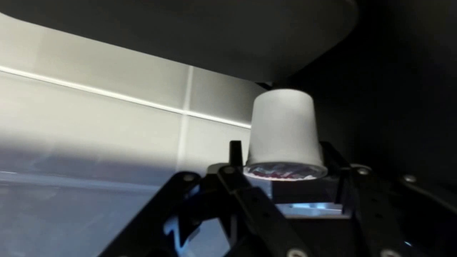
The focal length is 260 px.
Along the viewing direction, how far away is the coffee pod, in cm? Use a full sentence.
The coffee pod lies at roughly 15.1 centimetres from the camera.
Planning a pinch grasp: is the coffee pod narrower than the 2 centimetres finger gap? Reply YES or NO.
NO
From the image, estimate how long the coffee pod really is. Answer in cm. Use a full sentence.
The estimate for the length of the coffee pod is 5.8 centimetres.
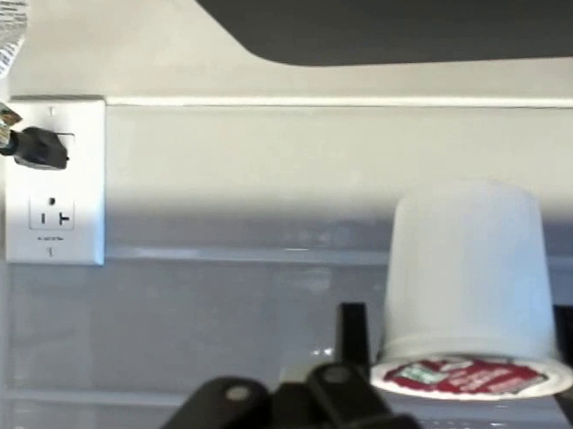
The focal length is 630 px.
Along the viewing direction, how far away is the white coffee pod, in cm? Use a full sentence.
The white coffee pod lies at roughly 15.4 centimetres from the camera.
